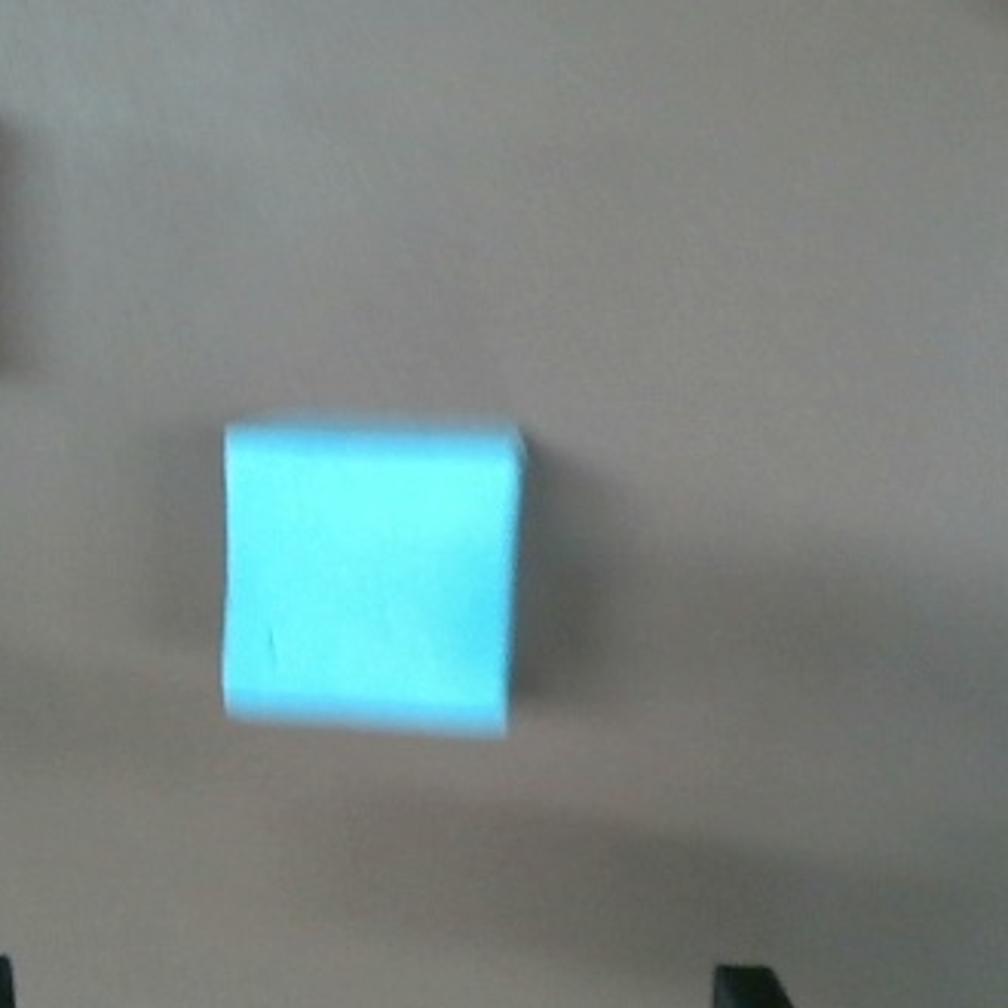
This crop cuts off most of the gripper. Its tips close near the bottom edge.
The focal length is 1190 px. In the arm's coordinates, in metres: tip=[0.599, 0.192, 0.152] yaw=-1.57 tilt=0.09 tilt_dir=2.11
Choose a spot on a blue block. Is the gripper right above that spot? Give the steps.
Blue block: pixel (372, 537)
Going straight down, the gripper lands at: (450, 690)
Gap right in the image: about -0.012 m
Gap up in the image: about 0.050 m
Image right, in the arm's axes = (cos(yaw), sin(yaw)) = (cos(-1.57), sin(-1.57)) = (0.001, -1.000)
Image up, in the arm's axes = (-sin(yaw), cos(yaw)) = (1.000, 0.001)
Move = gap right * image right + gap up * image up = -0.012 * (0.001, -1.000) + 0.050 * (1.000, 0.001) = (0.050, 0.012) m
Goal = tip + move = (0.599, 0.192) + (0.050, 0.012) = (0.649, 0.204) m
Distance to move = sqrt(0.050^2 + 0.012^2) = 0.051 m
Lined up (within 0.02 m)? 0.051 >= 0.02, so no
